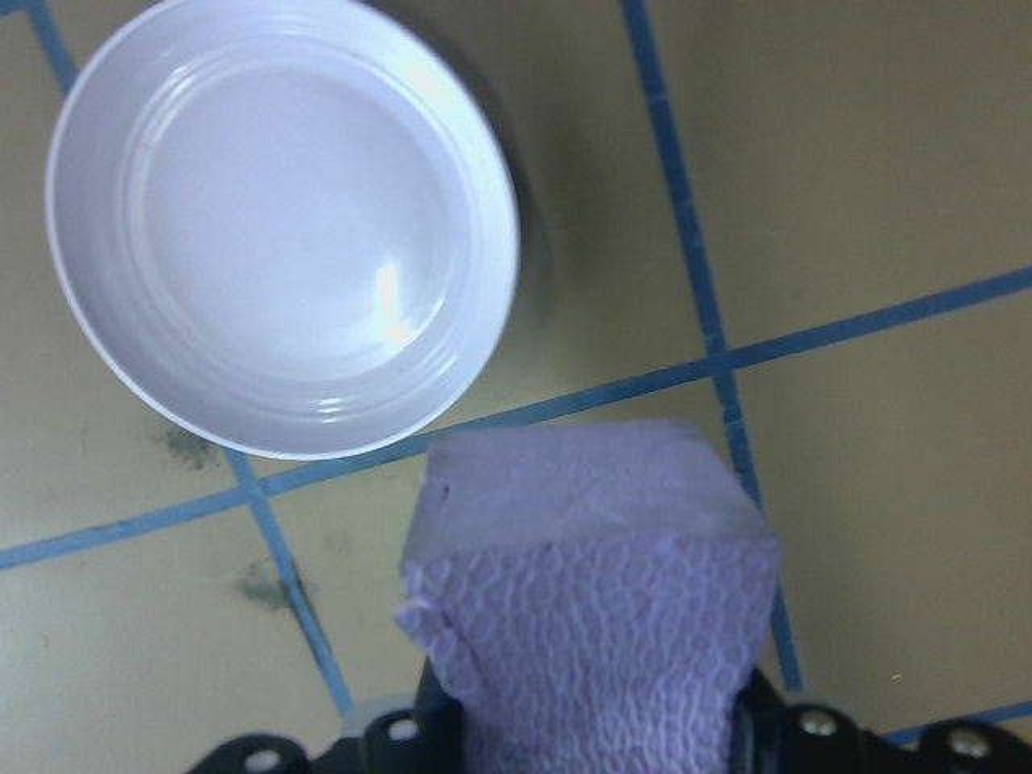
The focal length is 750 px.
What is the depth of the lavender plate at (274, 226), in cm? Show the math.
Actual size ≈ 20.0 cm
Opposite edges: (47, 230), (518, 230)
Apparent size = 518 - 47 = 471 px
Depth = focal length * actual size / apparent size = 750 * 20.0 / 471 = 31.8 cm
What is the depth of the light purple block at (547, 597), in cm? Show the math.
Actual size ≈ 6.3 cm
Opposite edges: (403, 597), (774, 597)
Apparent size = 774 - 403 = 371 px
Depth = focal length * actual size / apparent size = 750 * 6.3 / 371 = 12.7 cm
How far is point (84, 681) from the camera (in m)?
0.413
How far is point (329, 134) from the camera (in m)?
0.322
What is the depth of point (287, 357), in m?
0.352
